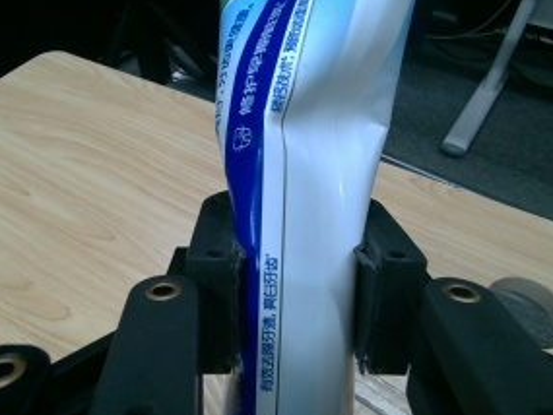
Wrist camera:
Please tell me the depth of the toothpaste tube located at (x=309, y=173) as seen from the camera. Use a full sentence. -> Looking through the camera, the toothpaste tube located at (x=309, y=173) is about 3.3in away.
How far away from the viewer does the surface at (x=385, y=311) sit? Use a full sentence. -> The surface at (x=385, y=311) has a depth from the camera of 3.1in.
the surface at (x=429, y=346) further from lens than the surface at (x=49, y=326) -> nope
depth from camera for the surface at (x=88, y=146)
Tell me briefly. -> The surface at (x=88, y=146) lies at roughly 15.0in from the camera.
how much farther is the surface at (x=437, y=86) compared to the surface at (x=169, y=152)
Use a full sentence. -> In this image, the surface at (x=437, y=86) is behind the surface at (x=169, y=152) by roughly 44.7in.
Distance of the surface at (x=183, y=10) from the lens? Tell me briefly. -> The surface at (x=183, y=10) lies at roughly 56.0in from the camera.
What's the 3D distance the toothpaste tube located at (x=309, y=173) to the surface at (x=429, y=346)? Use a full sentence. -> A straight line from the toothpaste tube located at (x=309, y=173) to the surface at (x=429, y=346) would be 1.5in long.
